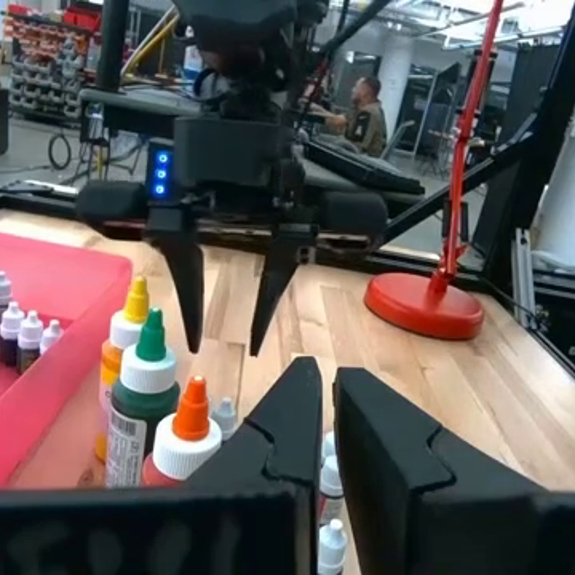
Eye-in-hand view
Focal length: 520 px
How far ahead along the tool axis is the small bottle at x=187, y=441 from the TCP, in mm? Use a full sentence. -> In the pointing direction, the distance still to close between the jaws and the small bottle at x=187, y=441 is 82 millimetres.
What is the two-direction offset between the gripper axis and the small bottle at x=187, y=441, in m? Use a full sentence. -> It's 0.051 metres to the left and 0.075 metres down in the gripper's frame.
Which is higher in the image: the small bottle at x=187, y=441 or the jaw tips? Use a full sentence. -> The jaw tips are higher in the image.
